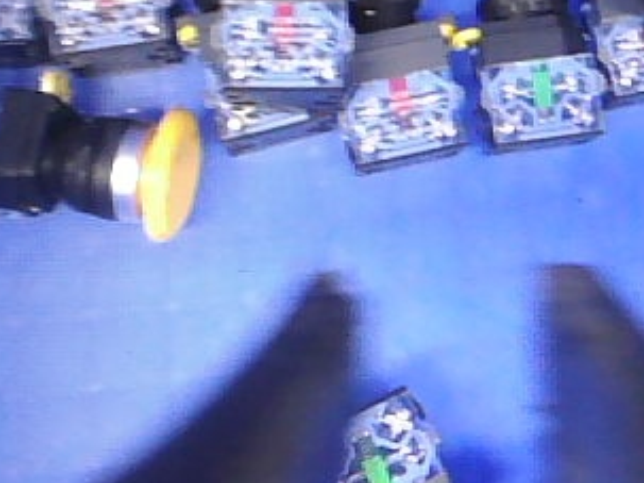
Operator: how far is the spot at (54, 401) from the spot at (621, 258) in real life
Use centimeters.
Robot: 16.9cm
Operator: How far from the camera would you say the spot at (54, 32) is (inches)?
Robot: 11.9in
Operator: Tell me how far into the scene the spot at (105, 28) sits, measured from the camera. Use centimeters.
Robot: 30.1cm
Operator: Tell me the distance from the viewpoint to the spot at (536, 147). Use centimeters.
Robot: 31.4cm
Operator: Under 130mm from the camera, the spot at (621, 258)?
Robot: no
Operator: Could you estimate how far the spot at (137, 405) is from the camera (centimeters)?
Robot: 31.5cm
